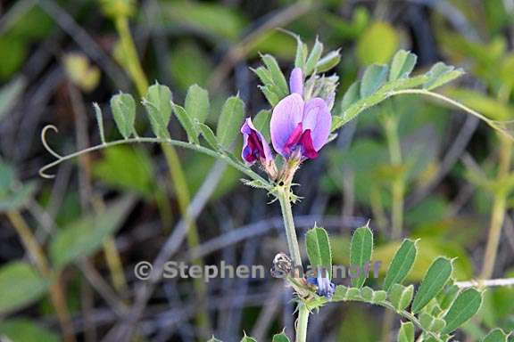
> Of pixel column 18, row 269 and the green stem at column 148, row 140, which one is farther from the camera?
Pixel column 18, row 269.
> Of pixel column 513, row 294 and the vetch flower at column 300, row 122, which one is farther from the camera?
Pixel column 513, row 294.
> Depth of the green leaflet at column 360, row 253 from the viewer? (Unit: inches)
About 14.3 in.
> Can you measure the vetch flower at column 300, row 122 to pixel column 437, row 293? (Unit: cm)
About 6.3 cm.
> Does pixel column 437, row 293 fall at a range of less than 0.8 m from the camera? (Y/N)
Y.
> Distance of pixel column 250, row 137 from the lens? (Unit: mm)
About 345 mm.
